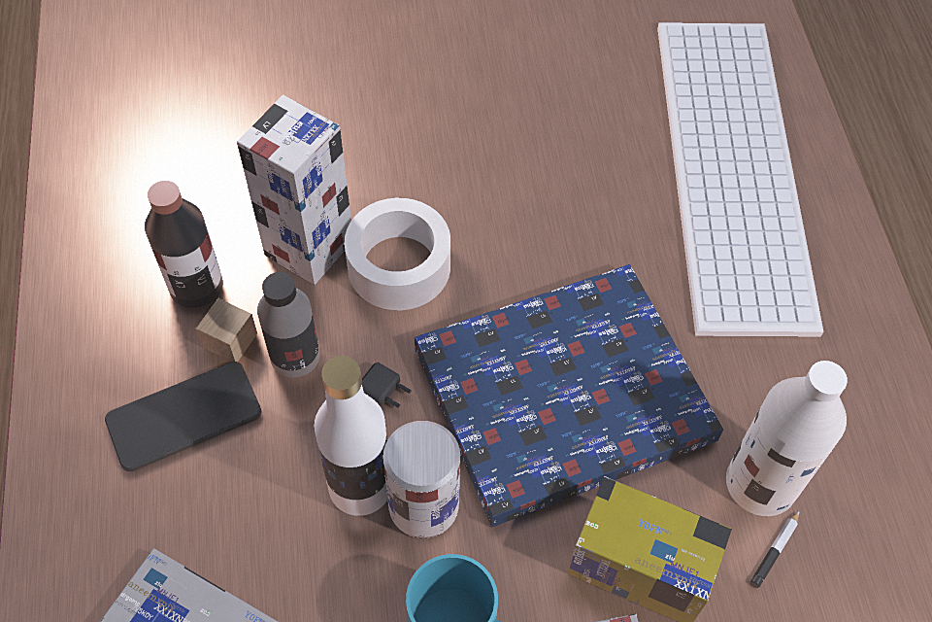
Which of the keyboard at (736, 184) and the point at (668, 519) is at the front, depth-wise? The point at (668, 519).
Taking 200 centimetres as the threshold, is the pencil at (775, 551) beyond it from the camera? Nope.
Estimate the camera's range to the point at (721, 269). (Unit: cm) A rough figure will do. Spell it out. One hundred eighteen centimetres.
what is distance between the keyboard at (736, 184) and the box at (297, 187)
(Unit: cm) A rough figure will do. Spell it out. Fifty centimetres.
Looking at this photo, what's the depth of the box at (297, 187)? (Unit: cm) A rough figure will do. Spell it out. One hundred four centimetres.
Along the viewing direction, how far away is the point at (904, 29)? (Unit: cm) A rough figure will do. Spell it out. Two hundred twenty-eight centimetres.
